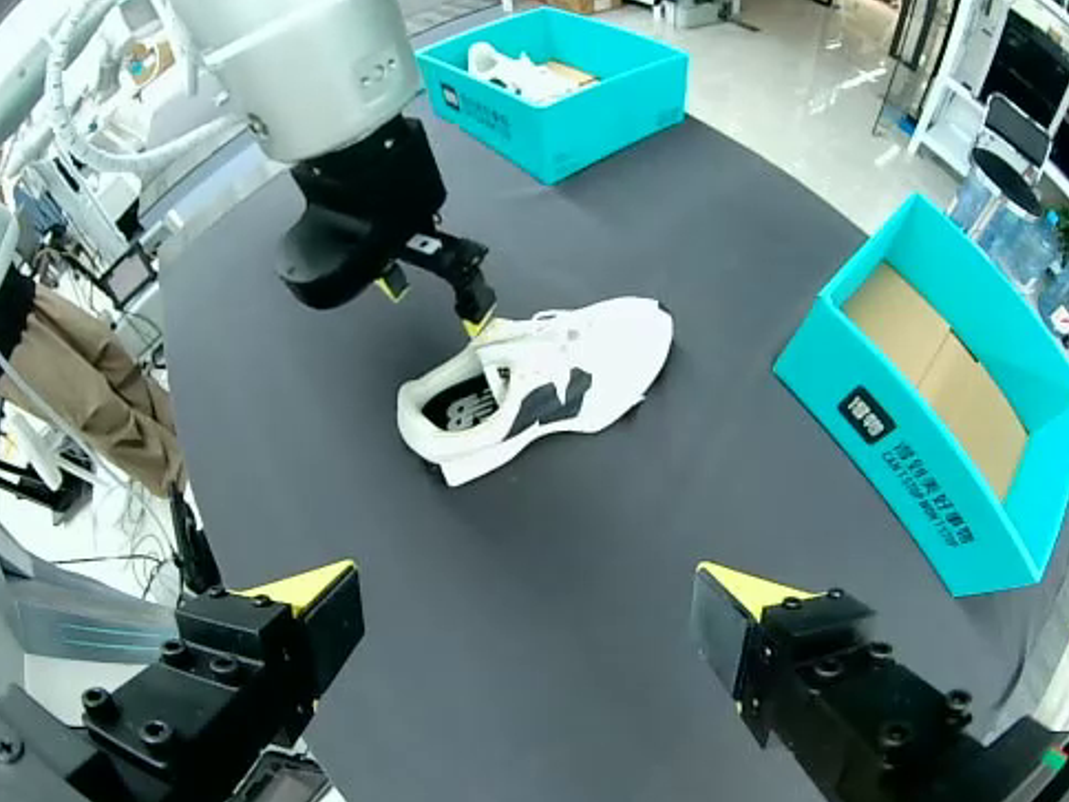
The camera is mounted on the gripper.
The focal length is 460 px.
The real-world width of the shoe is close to 115 millimetres.
